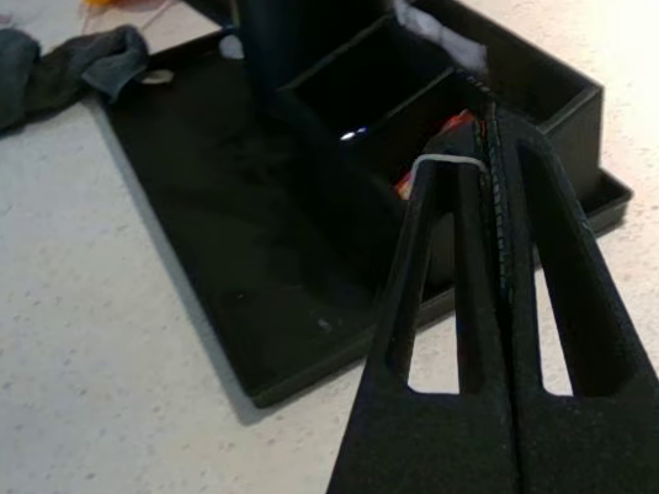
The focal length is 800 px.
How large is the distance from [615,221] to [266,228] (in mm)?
211

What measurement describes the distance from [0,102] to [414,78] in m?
0.318

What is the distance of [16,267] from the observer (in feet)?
1.724

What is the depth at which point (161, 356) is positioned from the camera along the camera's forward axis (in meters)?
0.449

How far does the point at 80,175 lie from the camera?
0.583 m

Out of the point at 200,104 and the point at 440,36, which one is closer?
the point at 440,36

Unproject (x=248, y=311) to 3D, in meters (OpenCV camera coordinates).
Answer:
(-0.044, 0.035, 0.455)

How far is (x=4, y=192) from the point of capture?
0.585 meters

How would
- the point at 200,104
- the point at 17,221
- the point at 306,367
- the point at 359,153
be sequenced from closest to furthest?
the point at 306,367 < the point at 359,153 < the point at 17,221 < the point at 200,104

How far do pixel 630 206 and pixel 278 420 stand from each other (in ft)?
0.763

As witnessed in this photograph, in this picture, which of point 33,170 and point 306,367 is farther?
point 33,170

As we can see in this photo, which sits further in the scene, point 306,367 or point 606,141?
point 606,141

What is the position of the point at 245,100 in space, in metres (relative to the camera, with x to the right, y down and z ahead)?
(-0.063, -0.112, 0.608)

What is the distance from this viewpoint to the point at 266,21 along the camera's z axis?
0.526 m

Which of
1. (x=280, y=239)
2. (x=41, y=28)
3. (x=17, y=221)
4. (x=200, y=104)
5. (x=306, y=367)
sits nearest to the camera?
(x=306, y=367)

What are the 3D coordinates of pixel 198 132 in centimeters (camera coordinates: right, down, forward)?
(-9.5, -8.5, 59.0)

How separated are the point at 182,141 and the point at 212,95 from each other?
0.186ft

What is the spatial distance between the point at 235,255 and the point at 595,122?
225mm

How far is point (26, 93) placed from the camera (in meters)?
0.627

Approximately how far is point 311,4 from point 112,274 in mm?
209

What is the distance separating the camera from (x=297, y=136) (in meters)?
0.511

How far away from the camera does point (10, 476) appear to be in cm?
41.3

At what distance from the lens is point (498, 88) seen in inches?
17.49
